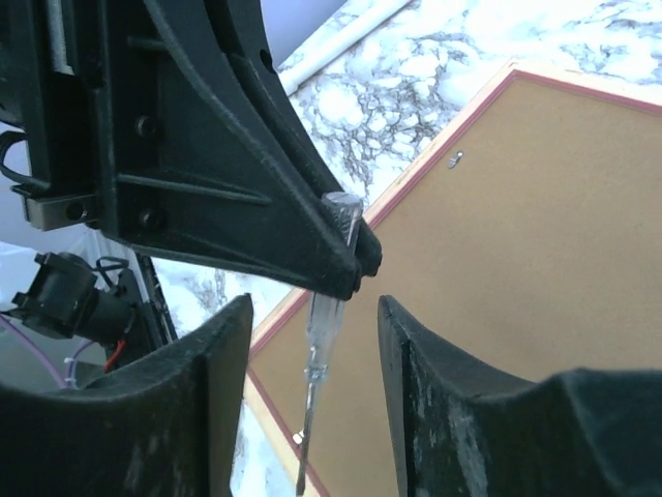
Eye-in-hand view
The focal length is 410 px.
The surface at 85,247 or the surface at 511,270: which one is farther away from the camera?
surface at 85,247
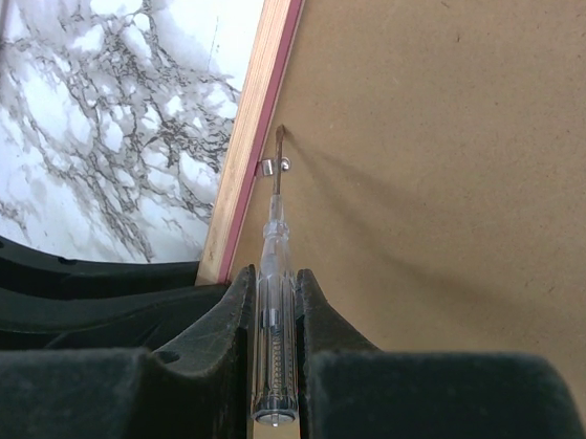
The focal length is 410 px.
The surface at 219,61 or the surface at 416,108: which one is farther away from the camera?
surface at 219,61
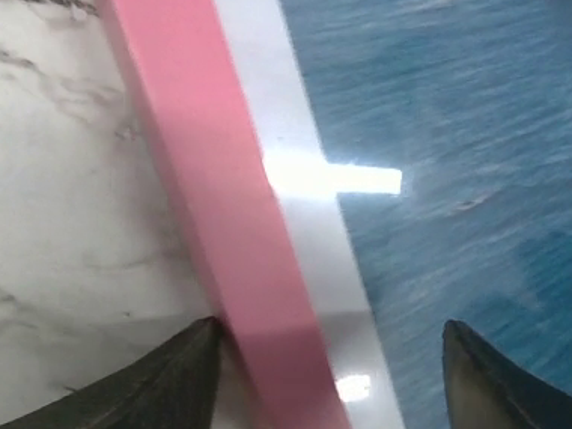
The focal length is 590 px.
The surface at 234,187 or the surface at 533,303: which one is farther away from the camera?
surface at 533,303
